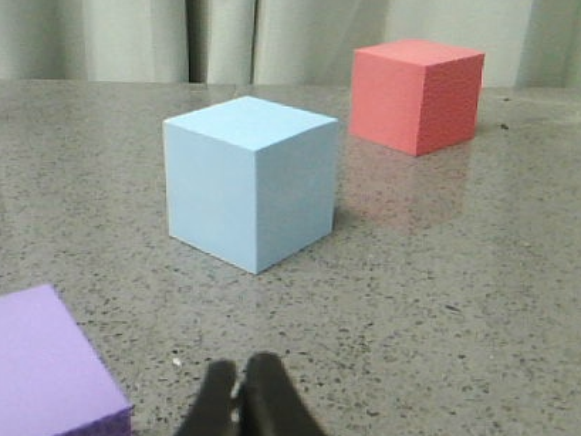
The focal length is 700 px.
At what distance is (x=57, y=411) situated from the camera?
0.482 feet

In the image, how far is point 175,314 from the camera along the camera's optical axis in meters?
0.29

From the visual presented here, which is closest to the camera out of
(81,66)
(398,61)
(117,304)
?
(117,304)

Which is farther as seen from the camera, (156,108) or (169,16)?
(169,16)

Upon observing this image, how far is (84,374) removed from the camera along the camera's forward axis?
15.8 cm

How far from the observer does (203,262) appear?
33.0 centimetres

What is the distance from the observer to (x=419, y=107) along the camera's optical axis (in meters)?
0.45

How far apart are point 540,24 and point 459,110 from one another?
18.7cm

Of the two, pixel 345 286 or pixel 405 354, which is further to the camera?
pixel 345 286

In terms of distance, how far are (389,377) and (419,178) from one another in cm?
19.6

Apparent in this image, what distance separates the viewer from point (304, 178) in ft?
1.08

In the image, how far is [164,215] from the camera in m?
0.38

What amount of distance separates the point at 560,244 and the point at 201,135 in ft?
0.60

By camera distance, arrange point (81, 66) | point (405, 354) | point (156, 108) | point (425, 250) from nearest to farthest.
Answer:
point (405, 354)
point (425, 250)
point (156, 108)
point (81, 66)

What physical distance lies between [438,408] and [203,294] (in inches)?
4.38

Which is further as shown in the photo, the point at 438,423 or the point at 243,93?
the point at 243,93

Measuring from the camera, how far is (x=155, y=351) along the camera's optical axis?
0.871ft

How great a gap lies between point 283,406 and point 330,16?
56.0 cm

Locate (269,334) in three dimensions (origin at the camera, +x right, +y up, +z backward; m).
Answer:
(-0.009, -0.046, -0.278)

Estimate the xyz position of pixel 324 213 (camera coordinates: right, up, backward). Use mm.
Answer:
(17, 2, -351)

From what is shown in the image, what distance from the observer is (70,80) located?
622mm

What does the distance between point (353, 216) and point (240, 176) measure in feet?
0.31

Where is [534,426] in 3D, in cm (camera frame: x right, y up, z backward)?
(8.0, -6.8, -23.7)
